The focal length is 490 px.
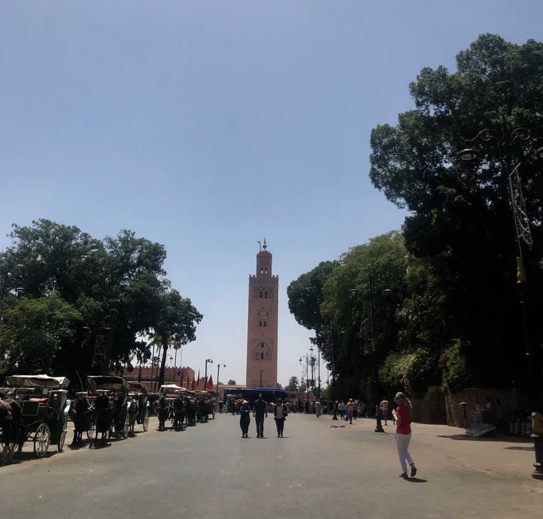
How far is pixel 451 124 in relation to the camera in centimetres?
2285

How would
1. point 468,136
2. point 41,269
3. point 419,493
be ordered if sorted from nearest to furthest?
1. point 419,493
2. point 468,136
3. point 41,269

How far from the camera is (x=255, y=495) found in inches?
317

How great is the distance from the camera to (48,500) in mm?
7629

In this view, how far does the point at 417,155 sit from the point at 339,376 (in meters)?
36.1

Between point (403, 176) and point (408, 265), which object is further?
point (408, 265)

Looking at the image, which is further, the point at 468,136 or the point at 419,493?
the point at 468,136

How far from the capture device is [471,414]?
76.8ft

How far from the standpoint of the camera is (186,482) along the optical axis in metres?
9.27

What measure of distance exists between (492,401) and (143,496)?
62.5ft

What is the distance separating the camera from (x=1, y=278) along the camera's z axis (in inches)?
1615

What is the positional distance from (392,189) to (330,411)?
114 ft

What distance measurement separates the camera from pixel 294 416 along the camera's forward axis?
49.5 m

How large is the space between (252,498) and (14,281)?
142 ft

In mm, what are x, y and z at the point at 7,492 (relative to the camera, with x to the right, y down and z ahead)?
(-4436, 3916, 8264)

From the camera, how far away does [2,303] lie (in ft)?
110

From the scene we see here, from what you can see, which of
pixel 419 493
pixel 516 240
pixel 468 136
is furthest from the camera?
pixel 468 136

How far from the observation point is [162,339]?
187 ft

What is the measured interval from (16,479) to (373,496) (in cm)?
685

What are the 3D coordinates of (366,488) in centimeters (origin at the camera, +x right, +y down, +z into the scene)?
(167, 402, 866)

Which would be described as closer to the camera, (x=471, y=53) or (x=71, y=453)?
(x=71, y=453)

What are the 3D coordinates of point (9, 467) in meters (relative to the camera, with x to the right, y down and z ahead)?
(-6.01, 4.78, 11.30)

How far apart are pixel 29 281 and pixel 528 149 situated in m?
41.4
